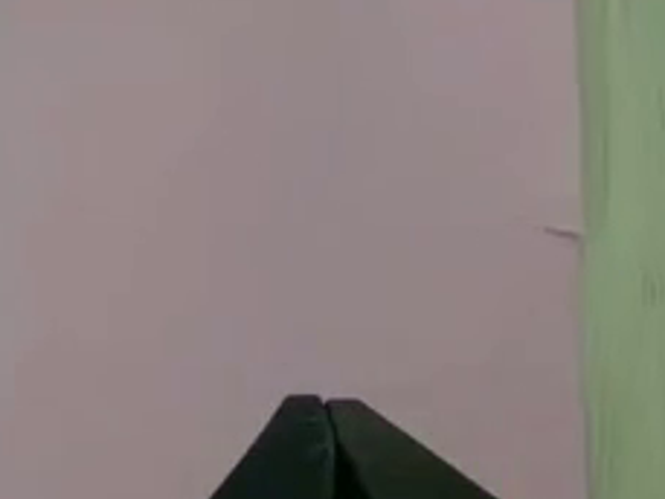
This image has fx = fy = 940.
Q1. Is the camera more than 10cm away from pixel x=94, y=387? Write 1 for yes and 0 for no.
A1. 1

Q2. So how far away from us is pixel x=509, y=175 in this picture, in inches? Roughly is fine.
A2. 7

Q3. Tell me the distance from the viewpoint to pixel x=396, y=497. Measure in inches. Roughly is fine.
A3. 3

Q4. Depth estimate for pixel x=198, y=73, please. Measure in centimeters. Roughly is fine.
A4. 20

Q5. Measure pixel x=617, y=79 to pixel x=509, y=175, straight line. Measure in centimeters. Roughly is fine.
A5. 3

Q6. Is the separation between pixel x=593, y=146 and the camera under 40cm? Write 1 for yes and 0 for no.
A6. 1

